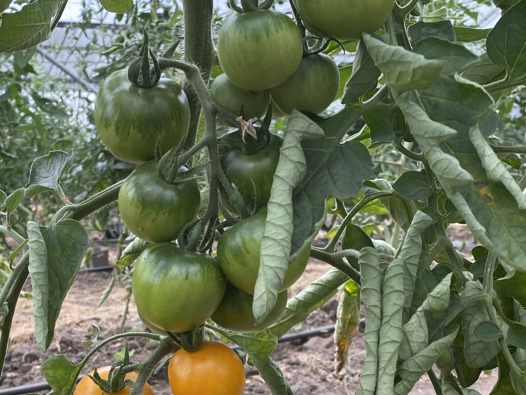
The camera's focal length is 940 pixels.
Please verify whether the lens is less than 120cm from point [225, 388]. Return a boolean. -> True
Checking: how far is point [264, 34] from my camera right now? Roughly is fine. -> 56cm
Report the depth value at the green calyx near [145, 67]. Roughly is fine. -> 63cm
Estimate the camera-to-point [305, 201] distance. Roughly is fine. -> 55cm
